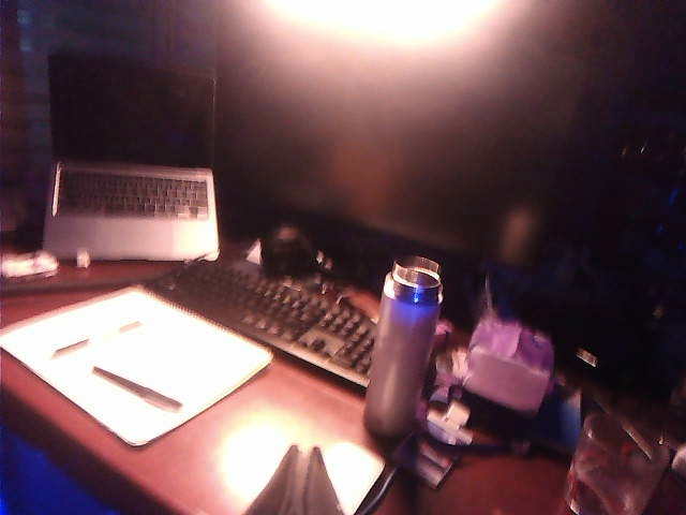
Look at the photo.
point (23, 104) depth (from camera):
99.3 cm.
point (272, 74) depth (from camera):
96.0 cm.
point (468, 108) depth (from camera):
78.0 cm.
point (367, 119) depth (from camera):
87.6 cm.
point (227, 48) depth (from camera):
100.2 cm.
